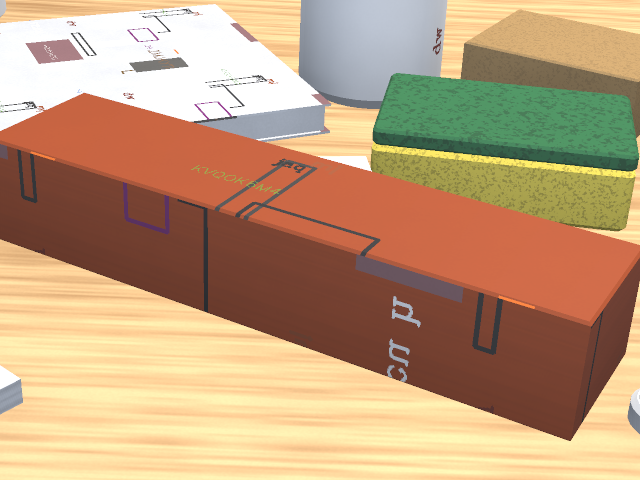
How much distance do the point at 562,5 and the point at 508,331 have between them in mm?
390

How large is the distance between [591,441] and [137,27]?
32.3cm

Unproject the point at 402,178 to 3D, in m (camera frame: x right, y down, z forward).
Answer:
(0.029, -0.022, 0.414)

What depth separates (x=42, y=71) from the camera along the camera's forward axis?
19.28 inches

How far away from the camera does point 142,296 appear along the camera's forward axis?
0.36m

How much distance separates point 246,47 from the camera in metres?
0.53

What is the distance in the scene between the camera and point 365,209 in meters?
0.34

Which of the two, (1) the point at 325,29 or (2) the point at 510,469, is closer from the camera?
(2) the point at 510,469

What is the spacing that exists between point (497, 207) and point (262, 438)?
0.323 feet

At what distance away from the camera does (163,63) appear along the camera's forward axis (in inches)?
19.85

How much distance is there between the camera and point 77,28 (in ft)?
1.77

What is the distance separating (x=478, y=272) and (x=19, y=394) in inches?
4.90

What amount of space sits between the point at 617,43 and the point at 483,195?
13.1cm

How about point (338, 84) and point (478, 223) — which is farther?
point (338, 84)

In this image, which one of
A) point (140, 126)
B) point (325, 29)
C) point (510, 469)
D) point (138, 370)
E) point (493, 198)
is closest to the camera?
point (510, 469)

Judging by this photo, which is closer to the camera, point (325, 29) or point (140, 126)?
point (140, 126)

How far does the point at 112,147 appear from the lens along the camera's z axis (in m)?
0.37

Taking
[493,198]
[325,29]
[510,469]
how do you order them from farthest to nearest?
[325,29] → [493,198] → [510,469]

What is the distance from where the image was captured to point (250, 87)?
1.586 ft

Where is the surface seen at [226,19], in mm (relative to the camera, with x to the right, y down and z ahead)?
(-45, -105, 561)

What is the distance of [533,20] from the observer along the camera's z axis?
523 millimetres

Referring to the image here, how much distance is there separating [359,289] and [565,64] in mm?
197

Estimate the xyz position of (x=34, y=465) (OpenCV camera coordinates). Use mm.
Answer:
(-70, 55, 288)
